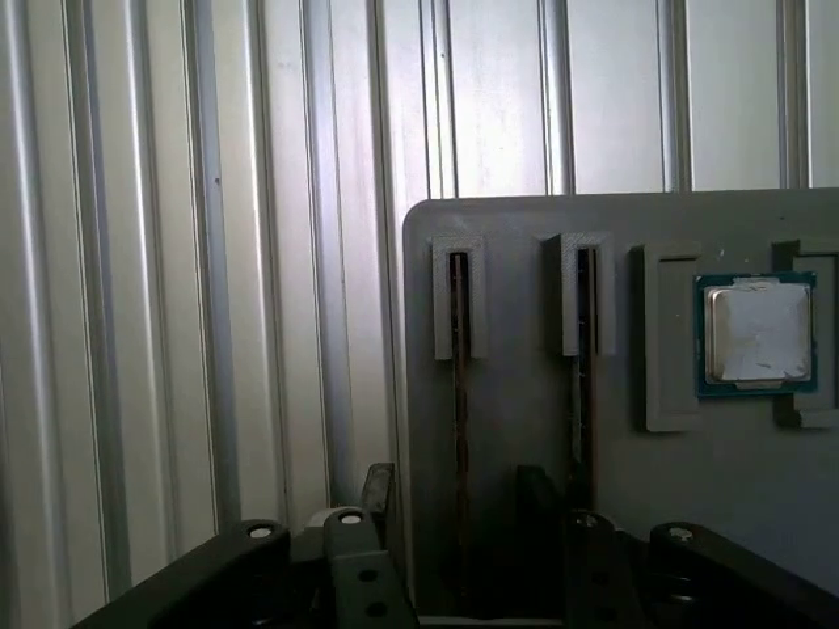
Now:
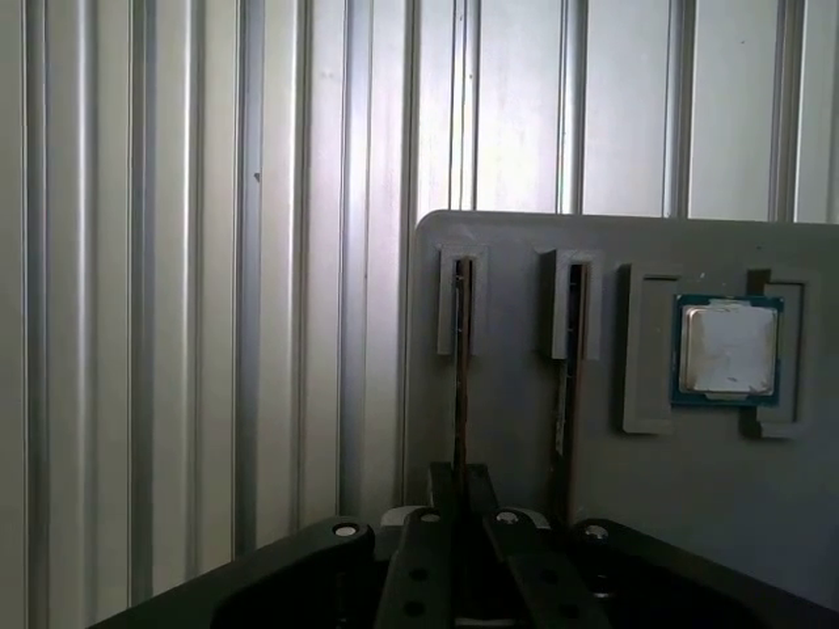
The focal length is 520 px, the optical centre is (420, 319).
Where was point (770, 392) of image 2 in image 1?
[807, 377]
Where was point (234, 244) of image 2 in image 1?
[195, 256]
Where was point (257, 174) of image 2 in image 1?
[217, 179]
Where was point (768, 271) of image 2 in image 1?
[797, 243]
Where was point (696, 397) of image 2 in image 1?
[726, 388]
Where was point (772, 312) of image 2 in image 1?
[804, 288]
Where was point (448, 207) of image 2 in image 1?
[433, 198]
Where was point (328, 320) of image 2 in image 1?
[305, 333]
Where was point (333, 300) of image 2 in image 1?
[309, 310]
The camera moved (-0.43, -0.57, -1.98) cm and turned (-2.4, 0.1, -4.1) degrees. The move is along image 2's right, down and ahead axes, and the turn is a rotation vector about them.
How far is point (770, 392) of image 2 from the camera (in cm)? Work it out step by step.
In image 1: (807, 377)
Lens distortion: small
With the camera's turn undone = (807, 377) rotated by (2.4, -0.1, 4.1) degrees = (799, 382)
Parallax in x = 799 − 770 = 29 px
Pixels from centre = 799 − 420 = 379 px
Depth = (focal length × move right − pixels from centre × move ahead) / parallax = (520 × (-0.43) − 379 × (-1.98)) / 29 = (-223.6 − (-750.42)) / 29 = 526.82 / 29 = 18.2 cm
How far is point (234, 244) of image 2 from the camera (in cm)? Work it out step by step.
In image 1: (195, 256)
Lens distortion: small
With the camera's turn undone = (195, 256) rotated by (2.4, -0.1, 4.1) degrees = (198, 218)
Parallax in x = 198 − 234 = -36 px
Pixels from centre = 198 − 420 = -222 px
Depth = (focal length × move right − pixels from centre × move ahead) / parallax = (520 × (-0.43) − (-222) × (-1.98)) / (-36) = (-223.6 − 439.56) / (-36) = -663.16 / (-36) = 18.4 cm
